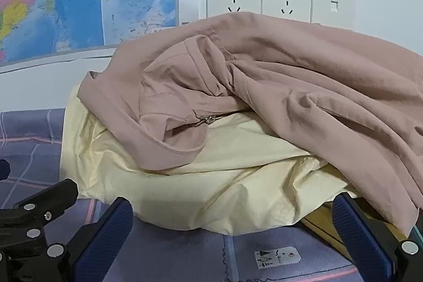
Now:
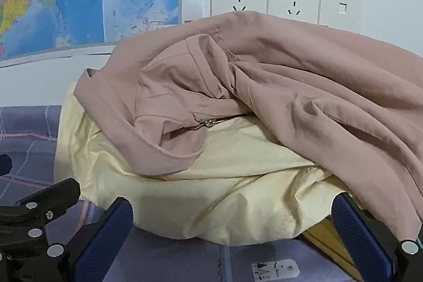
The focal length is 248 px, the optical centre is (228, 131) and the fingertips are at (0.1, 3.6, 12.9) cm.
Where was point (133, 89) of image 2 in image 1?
[136, 89]
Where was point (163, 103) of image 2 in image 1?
[165, 101]
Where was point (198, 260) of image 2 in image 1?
[203, 250]
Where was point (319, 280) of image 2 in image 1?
[320, 265]
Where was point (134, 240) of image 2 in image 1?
[139, 234]
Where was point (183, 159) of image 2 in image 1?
[187, 153]
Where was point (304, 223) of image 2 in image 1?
[303, 210]
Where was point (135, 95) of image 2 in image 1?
[138, 95]
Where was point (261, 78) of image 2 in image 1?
[257, 75]
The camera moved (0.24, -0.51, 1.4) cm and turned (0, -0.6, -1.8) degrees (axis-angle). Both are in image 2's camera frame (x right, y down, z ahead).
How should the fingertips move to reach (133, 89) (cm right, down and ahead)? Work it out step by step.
Same point in image 1: (136, 89)
Lens distortion: small
Without the rotation = (136, 89) rotated by (0, 0.6, 1.8) degrees = (140, 86)
Parallax in x = 140 − 133 = 7 px, too small to triangulate
Estimated depth ≈ 26.1 cm
Right of the camera ≈ -10.7 cm
Down from the camera ≈ -4.7 cm
Offset = (right, down, depth) − fingertips = (-10.7, -4.7, 26.1) − (0.1, 3.6, 12.9) = (-10.8, -8.3, 13.2) cm
Between the fingers? no
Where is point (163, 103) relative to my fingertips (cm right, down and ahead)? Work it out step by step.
Same point in image 1: (165, 101)
Lens distortion: small
Without the rotation = (165, 101) rotated by (0, 0.6, 1.8) degrees = (169, 99)
Parallax in x = 169 − 163 = 6 px, too small to triangulate
Estimated depth ≈ 25.2 cm
Right of the camera ≈ -6.8 cm
Down from the camera ≈ -2.9 cm
Offset = (right, down, depth) − fingertips = (-6.8, -2.9, 25.2) − (0.1, 3.6, 12.9) = (-6.9, -6.5, 12.3) cm
Between the fingers? no
